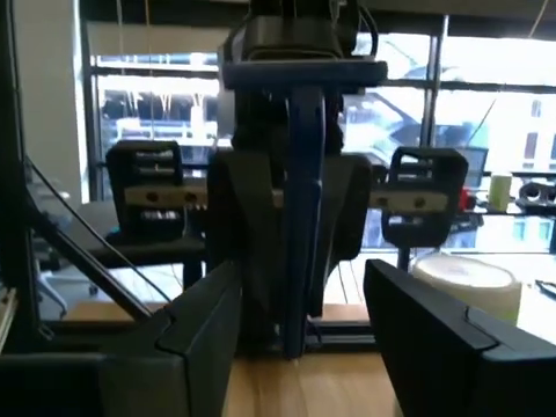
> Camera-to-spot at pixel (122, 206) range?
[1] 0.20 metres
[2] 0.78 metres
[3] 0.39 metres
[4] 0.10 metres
1
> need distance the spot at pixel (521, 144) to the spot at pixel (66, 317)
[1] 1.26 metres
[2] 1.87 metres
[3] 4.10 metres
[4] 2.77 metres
3
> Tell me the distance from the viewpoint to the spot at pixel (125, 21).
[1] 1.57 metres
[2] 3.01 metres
2
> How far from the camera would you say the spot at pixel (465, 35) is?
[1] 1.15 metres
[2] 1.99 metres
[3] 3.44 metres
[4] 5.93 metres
3
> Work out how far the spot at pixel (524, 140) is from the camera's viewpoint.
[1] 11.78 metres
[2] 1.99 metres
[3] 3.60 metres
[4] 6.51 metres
3
